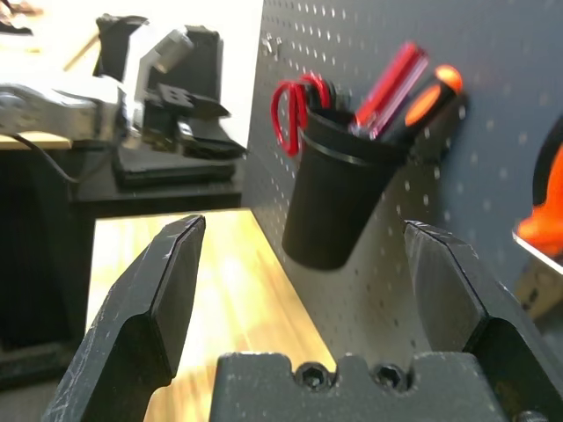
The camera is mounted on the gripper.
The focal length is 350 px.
**For the log: distance between the spot at pixel (108,258) and the spot at pixel (105,209) in centimeters?**
Estimated: 39.0 centimetres.

**Between the spot at pixel (94,150) and the spot at pixel (323,294), what's the distance in centimeters?**
I'd say 96.9 centimetres.

**Which has the lower depth value, the spot at pixel (323,294) or the spot at pixel (553,205)?**
The spot at pixel (553,205) is closer.

**Tell me if the spot at pixel (446,54) is beyond 50 centimetres from the camera. (Y/N)**
N

**Distance from camera to the spot at pixel (105,209) minus distance to the spot at pixel (108,258): what is it in centimeters?**
Roughly 34.1 centimetres farther from the camera.

**Which one is more distant from the lens: the spot at pixel (176,294) or the spot at pixel (94,150)?**
My answer is the spot at pixel (94,150).

**If you measured straight from the spot at pixel (446,54) to the spot at pixel (176,294) with a ruler, what would you get in centimeters?**
Looks like 27.0 centimetres.

